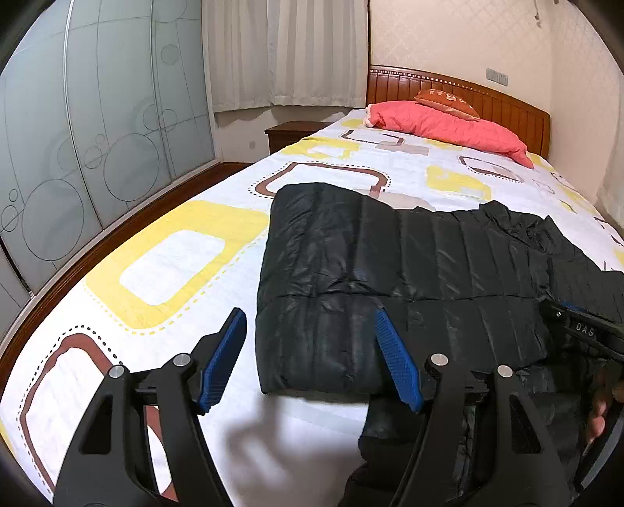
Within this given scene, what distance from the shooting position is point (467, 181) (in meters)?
0.489

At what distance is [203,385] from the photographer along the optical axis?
0.064 meters

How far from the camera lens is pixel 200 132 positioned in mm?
1785

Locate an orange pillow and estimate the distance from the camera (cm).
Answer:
[445,101], 90.1 cm

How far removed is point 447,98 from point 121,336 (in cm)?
144.3

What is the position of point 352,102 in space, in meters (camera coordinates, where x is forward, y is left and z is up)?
(1.314, -0.266, 0.975)

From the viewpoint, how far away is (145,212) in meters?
1.484

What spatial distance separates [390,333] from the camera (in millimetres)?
97

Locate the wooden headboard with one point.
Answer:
[507, 105]

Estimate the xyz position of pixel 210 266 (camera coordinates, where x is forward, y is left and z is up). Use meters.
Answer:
(0.261, 0.117, -0.015)

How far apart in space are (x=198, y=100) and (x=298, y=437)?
2282mm

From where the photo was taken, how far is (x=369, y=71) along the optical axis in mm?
1206

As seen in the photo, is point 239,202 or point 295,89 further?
point 295,89

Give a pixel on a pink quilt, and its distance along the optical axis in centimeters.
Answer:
(441,125), 89.1 centimeters

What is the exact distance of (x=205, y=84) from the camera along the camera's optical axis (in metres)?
1.581

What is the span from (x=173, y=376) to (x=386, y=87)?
5.586ft

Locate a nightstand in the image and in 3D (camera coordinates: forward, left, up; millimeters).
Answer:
(293, 133), at (1349, 112, 742)

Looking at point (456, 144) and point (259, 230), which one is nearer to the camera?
point (259, 230)

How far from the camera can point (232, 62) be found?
4.549 feet

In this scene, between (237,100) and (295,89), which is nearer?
(295,89)

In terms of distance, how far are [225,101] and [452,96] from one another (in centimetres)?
171.8
